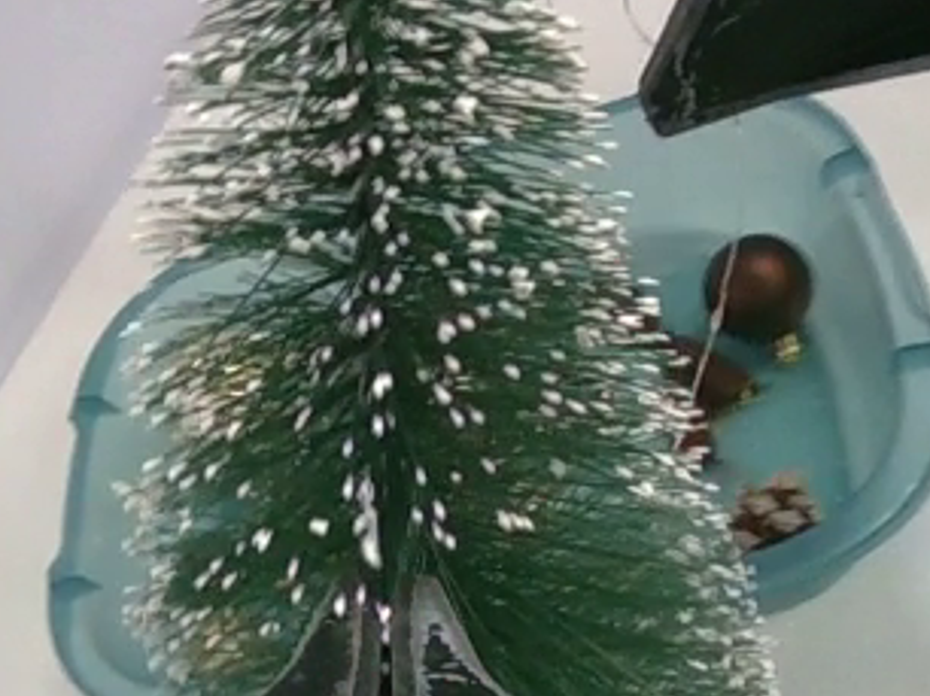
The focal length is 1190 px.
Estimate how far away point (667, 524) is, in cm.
15.1
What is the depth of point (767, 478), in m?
0.50
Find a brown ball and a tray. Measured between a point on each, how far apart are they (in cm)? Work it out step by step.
Brown ball: pixel (770, 284), depth ≈ 50.4 cm
Tray: pixel (858, 420), depth ≈ 48.6 cm
Difference across the image ≈ 6.6 cm
Depth difference = 50.4 - 48.6 = 1.8 cm
Straight-line distance = sqrt(difference across the image^2 + depth difference^2) = sqrt(6.6^2 + 1.8^2) = 6.8 cm
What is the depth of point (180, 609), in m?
0.15
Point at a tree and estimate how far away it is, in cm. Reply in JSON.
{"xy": [417, 390], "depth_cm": 14.1}
